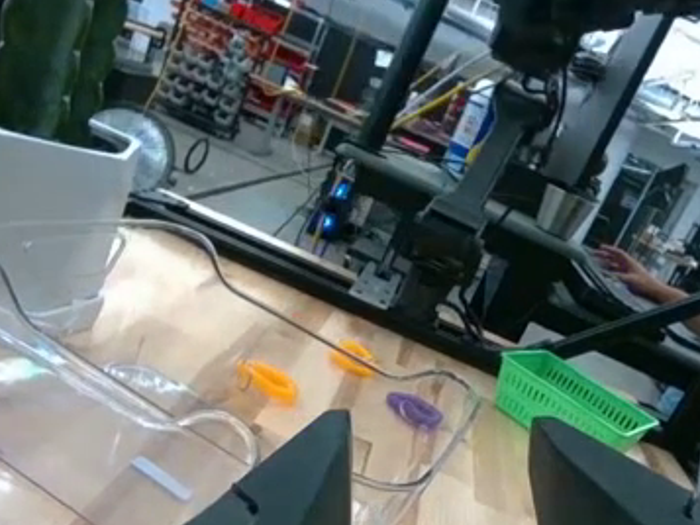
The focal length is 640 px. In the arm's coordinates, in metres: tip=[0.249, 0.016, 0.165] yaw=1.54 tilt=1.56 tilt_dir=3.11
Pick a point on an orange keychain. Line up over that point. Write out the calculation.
Orange keychain: at (261, 375)
Spot straight below the gripper: below the picture
Gap right in the picture ≈ -0.045 m
Gap up in the picture ≈ 0.314 m
Picture right, in the arm's axes = (cos(yaw), sin(yaw)) = (cos(1.54), sin(1.54)) = (0.031, 1.000)
Picture up, in the arm's axes = (-sin(yaw), cos(yaw)) = (-1.000, 0.031)
Move = gap right · picture right + gap up · picture up = -0.045 · (0.031, 1.000) + 0.314 · (-1.000, 0.031) = (-0.315, -0.035) m
Goal = tip + move = (0.249, 0.016) + (-0.315, -0.035) = (-0.066, -0.019) m
Distance to move = √((-0.315)² + (-0.035)²) = 0.317 m
Lined up to begin with (within 0.02 m)? 0.317 ≥ 0.02, so no
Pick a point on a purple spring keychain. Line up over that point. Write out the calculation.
Purple spring keychain: at (414, 410)
Spot straight below the gripper: below the picture
Gap right in the picture ≈ 0.076 m
Gap up in the picture ≈ 0.356 m
Picture right, in the arm's axes = (cos(yaw), sin(yaw)) = (cos(1.54), sin(1.54)) = (0.031, 1.000)
Picture up, in the arm's axes = (-sin(yaw), cos(yaw)) = (-1.000, 0.031)
Move = gap right · picture right + gap up · picture up = 0.076 · (0.031, 1.000) + 0.356 · (-1.000, 0.031) = (-0.354, 0.087) m
Goal = tip + move = (0.249, 0.016) + (-0.354, 0.087) = (-0.105, 0.103) m
Distance to move = √((-0.354)² + 0.087²) = 0.365 m
Lined up to begin with (within 0.02 m)? 0.365 ≥ 0.02, so no
